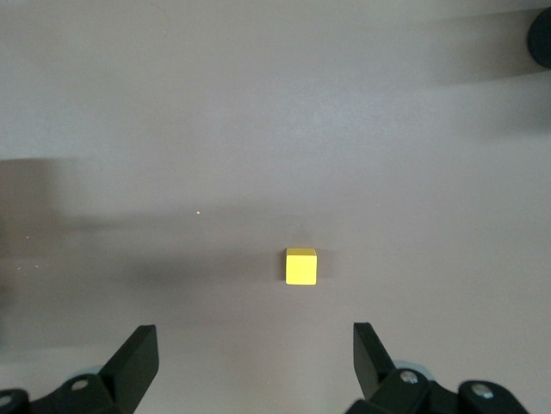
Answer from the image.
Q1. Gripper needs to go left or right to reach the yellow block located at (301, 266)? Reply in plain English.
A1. Right, I think.

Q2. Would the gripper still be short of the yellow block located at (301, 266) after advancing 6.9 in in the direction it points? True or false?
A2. true

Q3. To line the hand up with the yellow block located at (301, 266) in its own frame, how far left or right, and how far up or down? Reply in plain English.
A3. Move the gripper 2.1 in right and 3.0 in down.

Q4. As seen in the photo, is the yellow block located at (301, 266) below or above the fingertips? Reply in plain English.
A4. The yellow block located at (301, 266) appears above the fingertips in the photo.

